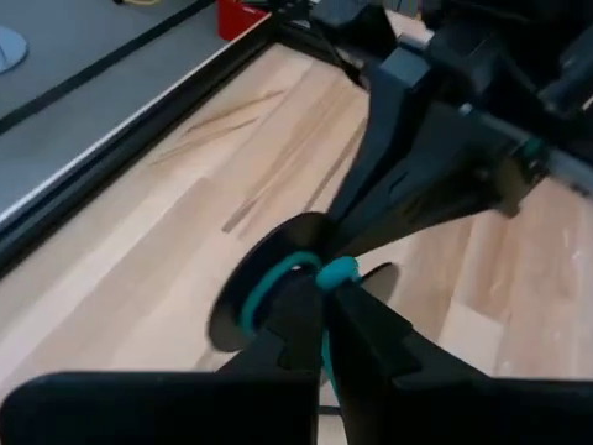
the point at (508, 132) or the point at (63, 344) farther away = point at (63, 344)
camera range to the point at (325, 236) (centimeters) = 16.1
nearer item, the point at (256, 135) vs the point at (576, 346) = point at (576, 346)
